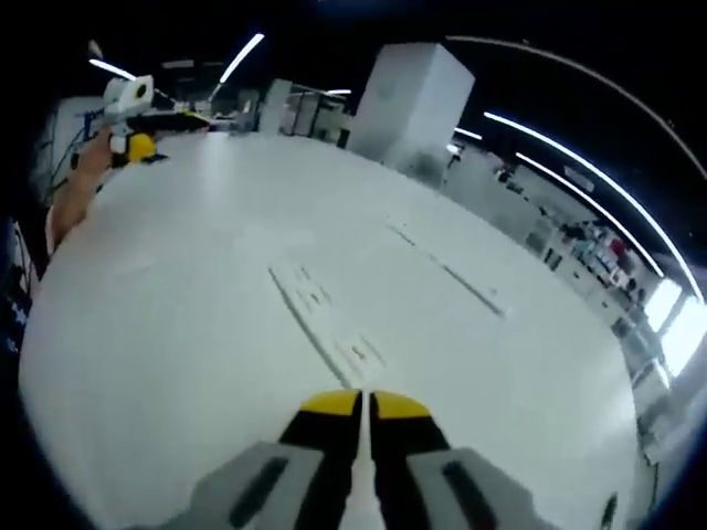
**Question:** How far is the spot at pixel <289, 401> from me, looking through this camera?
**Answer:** 0.120 m

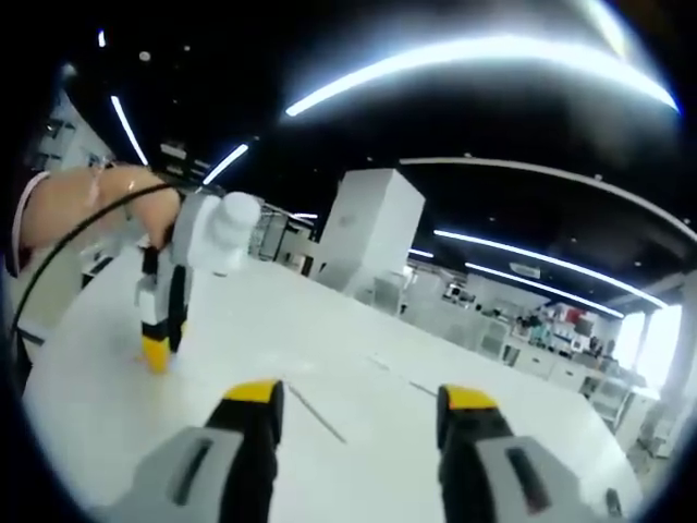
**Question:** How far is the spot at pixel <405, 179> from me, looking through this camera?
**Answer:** 3.828 m

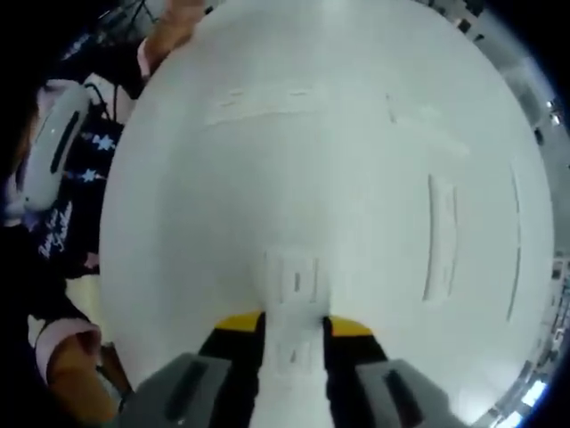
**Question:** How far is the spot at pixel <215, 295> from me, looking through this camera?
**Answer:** 0.116 m

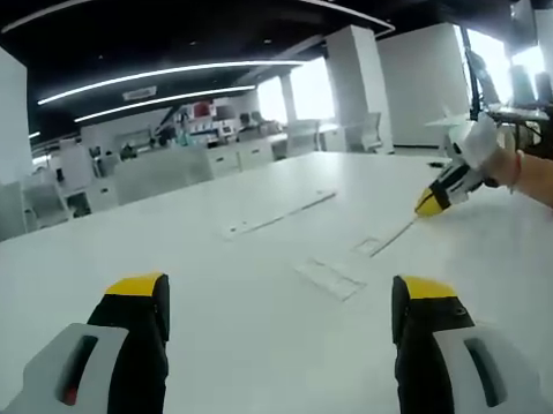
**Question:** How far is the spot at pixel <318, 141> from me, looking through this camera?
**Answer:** 3.484 m

